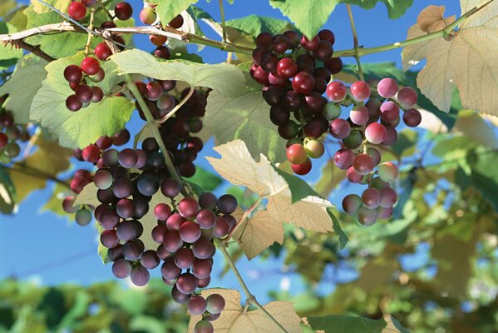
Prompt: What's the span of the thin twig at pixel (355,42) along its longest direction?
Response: Judging from the image, the thin twig at pixel (355,42) is about 3.0 inches long.

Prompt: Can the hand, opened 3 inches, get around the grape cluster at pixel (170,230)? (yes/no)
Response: no

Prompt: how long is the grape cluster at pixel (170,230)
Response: The longest side of the grape cluster at pixel (170,230) is approximately 7.3 inches.

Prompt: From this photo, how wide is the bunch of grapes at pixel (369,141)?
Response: The estimated width of the bunch of grapes at pixel (369,141) is 3.2 inches.

